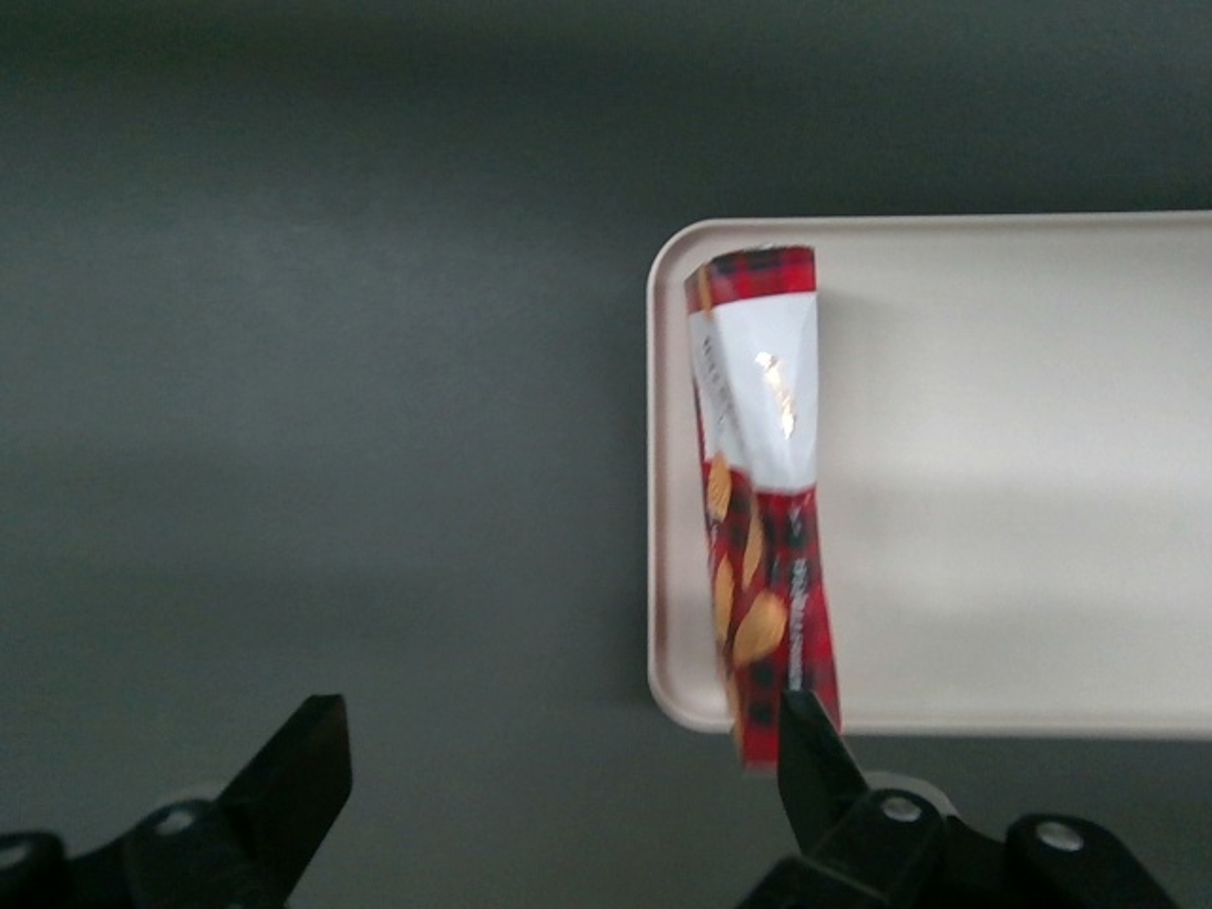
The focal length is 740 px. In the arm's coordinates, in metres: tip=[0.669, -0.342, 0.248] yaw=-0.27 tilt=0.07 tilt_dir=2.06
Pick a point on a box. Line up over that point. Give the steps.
Box: pixel (758, 493)
Spot straight below the gripper: (606, 511)
Gap right in the image: about 0.063 m
Gap up in the image: about 0.027 m
Image right, in the arm's axes = (cos(yaw), sin(yaw)) = (cos(-0.27), sin(-0.27)) = (0.964, -0.267)
Image up, in the arm's axes = (-sin(yaw), cos(yaw)) = (0.267, 0.964)
Move = gap right * image right + gap up * image up = 0.063 * (0.964, -0.267) + 0.027 * (0.267, 0.964) = (0.068, 0.009) m
Target = tip + move = (0.669, -0.342) + (0.068, 0.009) = (0.737, -0.333) m
Distance to move = sqrt(0.068^2 + 0.009^2) = 0.069 m
Already lined up (within 0.02 m)? 0.069 >= 0.02, so no
